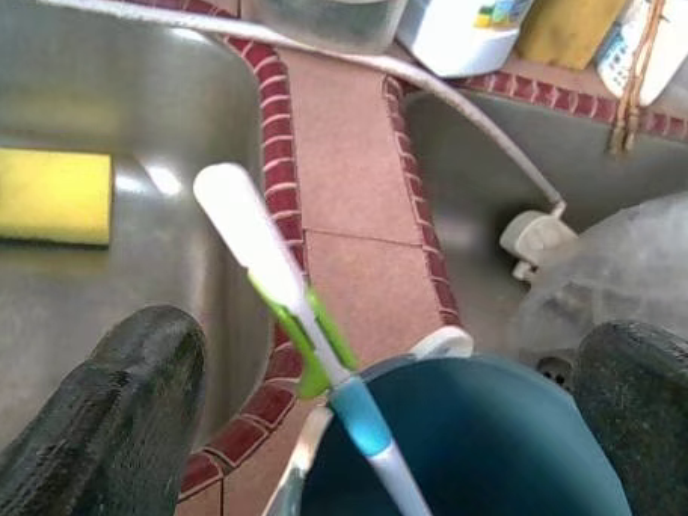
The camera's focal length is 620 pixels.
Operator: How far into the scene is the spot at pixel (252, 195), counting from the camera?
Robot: Roughly 0.100m.
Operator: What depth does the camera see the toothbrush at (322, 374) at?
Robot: Roughly 0.114m.
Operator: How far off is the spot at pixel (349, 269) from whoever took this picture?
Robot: Roughly 0.286m.
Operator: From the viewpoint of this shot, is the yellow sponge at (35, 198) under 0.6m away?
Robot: Yes.
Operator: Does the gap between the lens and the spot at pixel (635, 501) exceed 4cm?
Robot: Yes.
